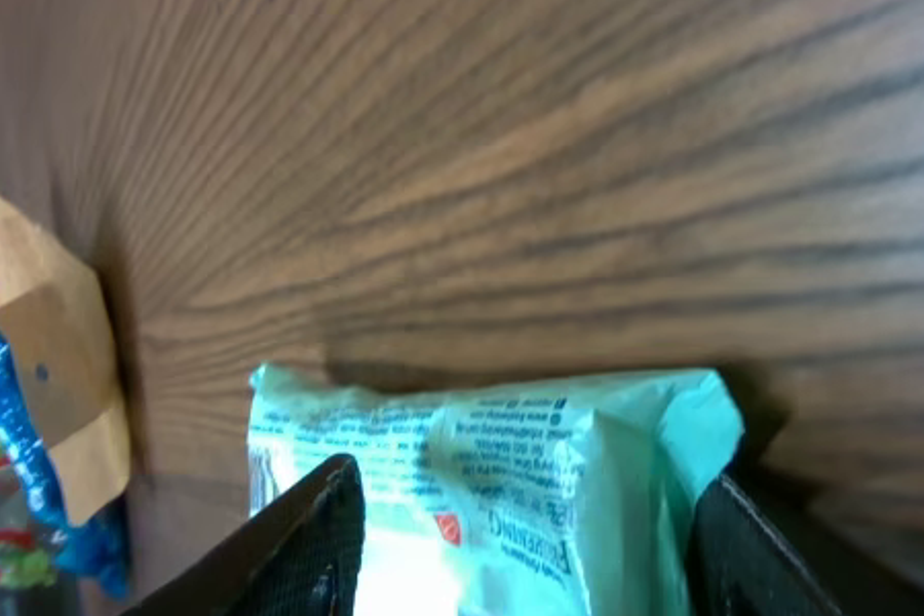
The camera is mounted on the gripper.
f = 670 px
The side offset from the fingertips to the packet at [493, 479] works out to 0.2 in to the left.
